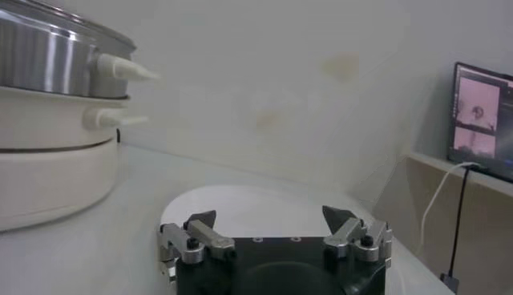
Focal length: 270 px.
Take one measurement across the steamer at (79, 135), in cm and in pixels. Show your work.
Actual span ≈ 21.9 cm
Opposite edges: (79, 17), (79, 211)
Span in pixels = 211 - 17 = 194 px
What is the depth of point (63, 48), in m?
0.257
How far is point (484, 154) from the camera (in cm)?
64.2
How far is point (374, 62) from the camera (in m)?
0.694
